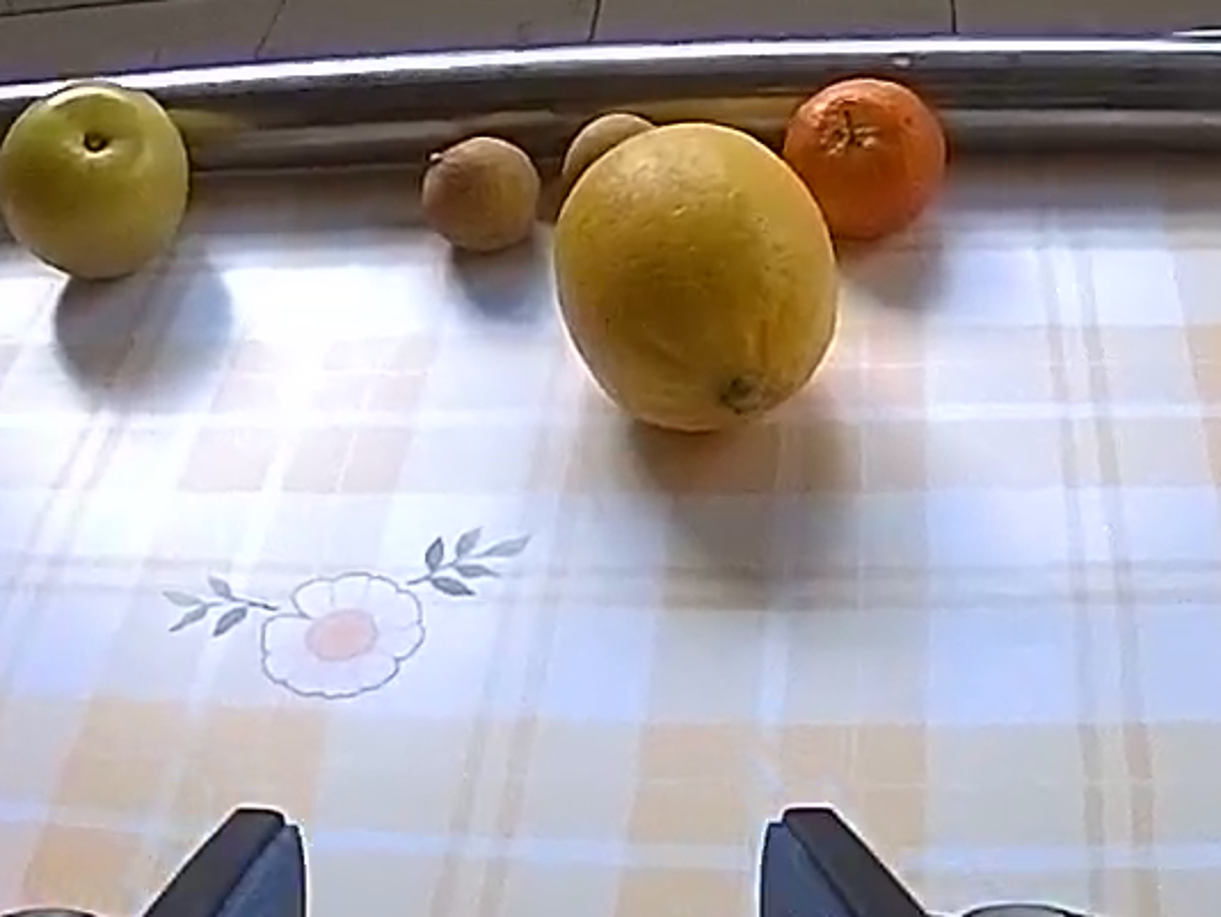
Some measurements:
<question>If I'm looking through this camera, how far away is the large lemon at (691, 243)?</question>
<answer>It's 0.311 meters away.</answer>
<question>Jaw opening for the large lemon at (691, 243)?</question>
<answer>Around 0.053 meters, I'd say.</answer>
